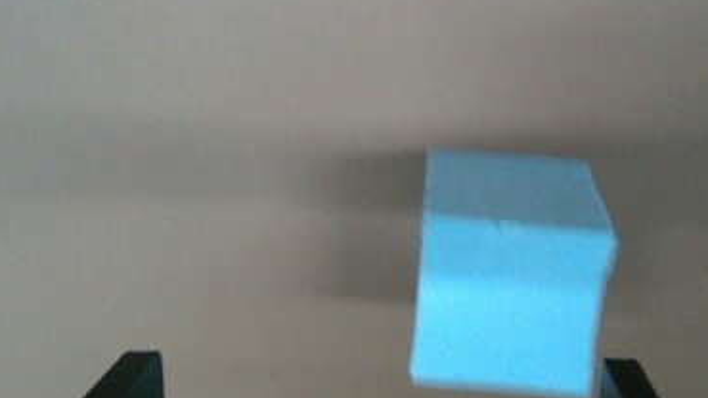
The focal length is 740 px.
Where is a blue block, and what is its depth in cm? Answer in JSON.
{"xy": [508, 270], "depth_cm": 22.0}
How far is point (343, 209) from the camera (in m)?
0.28
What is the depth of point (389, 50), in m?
0.27
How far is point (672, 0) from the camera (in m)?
0.26
